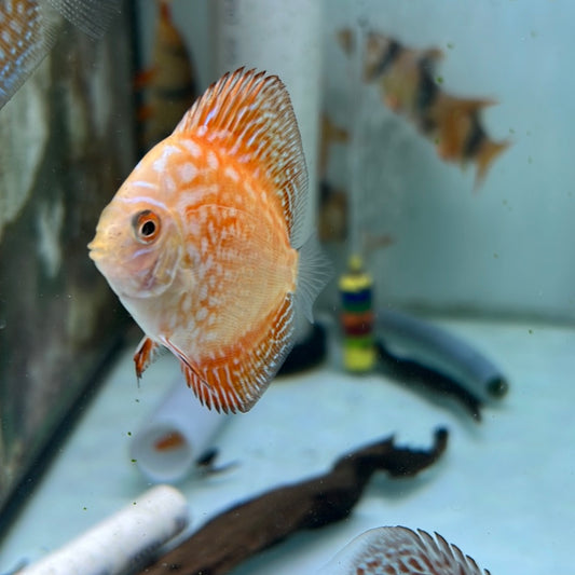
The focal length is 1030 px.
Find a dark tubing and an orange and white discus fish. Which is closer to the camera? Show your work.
Dark tubing: pixel (445, 351), depth ≈ 90.7 cm
Orange and white discus fish: pixel (218, 240), depth ≈ 41.6 cm
Comparison: 41.6 < 90.7
Closer to the camera: orange and white discus fish
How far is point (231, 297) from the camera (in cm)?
42.2
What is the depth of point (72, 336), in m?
0.73
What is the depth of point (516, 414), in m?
0.80
